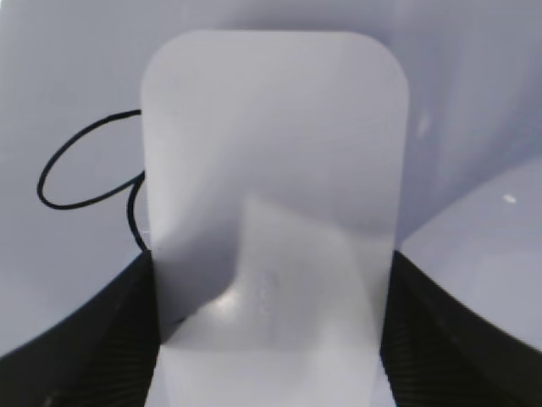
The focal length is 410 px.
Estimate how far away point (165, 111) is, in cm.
9.5
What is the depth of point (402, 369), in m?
0.10
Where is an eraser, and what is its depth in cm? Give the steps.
Pixel: (271, 186)
Edges: (149, 218), (395, 218)
Size in the image = 395 - 149 = 246 px
Real size ~ 6.0 cm
Distance from the camera = focal length * real size / size in the image = 410 * 6.0 / 246 = 10.0 cm
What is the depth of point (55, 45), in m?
0.12
